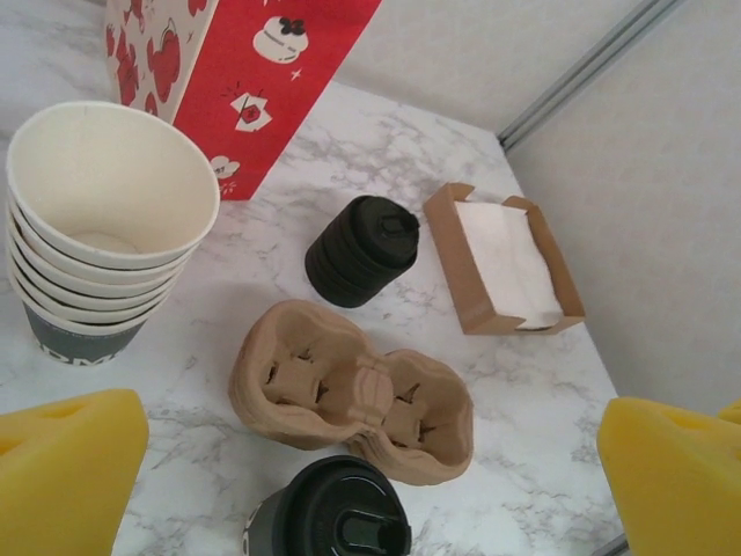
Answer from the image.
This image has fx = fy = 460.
**In the photo, does the brown pulp cup carrier @ column 313, row 387 sit to the right or to the left of the fingertips?**
Left.

**Taking the round black lid @ column 387, row 231 as the fixed target, in which direction, right or left, must the red bag @ column 235, row 72 travel within the frame?**
Right.

**which way vertically in the image should the gripper go to move toward the red bag @ column 235, row 72, down or up?**
Up.

**which way does the red bag @ column 235, row 72 move in the image to get to the round black lid @ column 387, row 231, up or down?**
Down.

**Image-space vertical direction of the brown pulp cup carrier @ column 313, row 387 relative to the round black lid @ column 387, row 231: up or down?**
Down.

